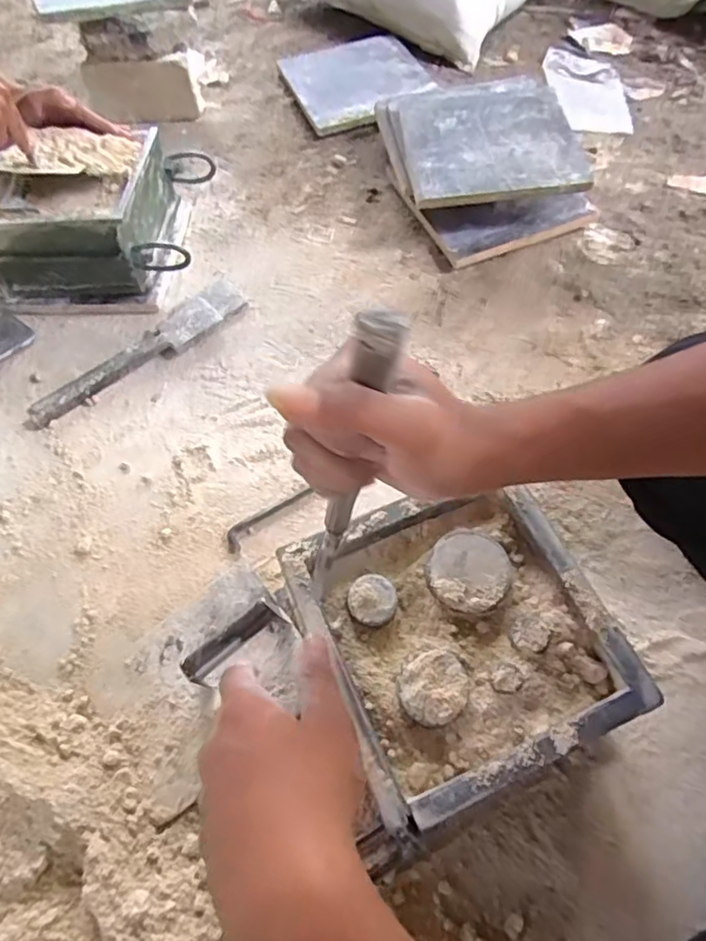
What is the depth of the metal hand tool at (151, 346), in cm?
81.3
